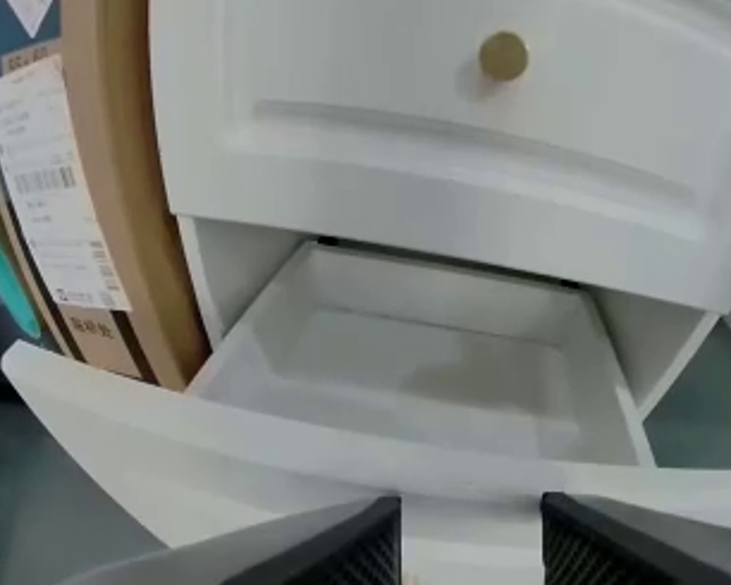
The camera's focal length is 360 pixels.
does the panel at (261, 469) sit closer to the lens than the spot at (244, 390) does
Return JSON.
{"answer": true}
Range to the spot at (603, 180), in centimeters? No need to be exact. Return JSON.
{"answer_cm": 16}
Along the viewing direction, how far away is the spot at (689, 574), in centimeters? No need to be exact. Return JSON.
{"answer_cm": 3}
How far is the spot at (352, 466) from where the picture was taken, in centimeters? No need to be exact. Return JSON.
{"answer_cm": 11}
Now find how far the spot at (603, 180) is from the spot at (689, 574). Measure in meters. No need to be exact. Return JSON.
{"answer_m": 0.18}
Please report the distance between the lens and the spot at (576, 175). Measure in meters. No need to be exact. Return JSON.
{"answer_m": 0.16}
